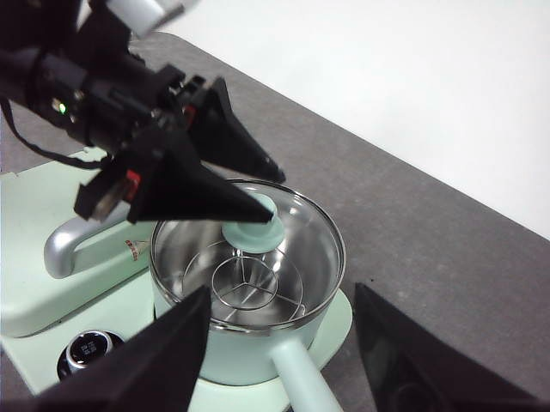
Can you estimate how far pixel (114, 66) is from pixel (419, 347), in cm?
I'd say 21.6 centimetres.
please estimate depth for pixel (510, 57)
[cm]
Depth: 54.3 centimetres.
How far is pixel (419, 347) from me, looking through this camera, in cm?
8.2 centimetres from the camera.
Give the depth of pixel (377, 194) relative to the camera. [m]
0.636 metres or so.
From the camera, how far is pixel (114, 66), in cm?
Pixel (114, 66) sits about 22.2 centimetres away.
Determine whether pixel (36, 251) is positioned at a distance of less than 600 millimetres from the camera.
Yes.
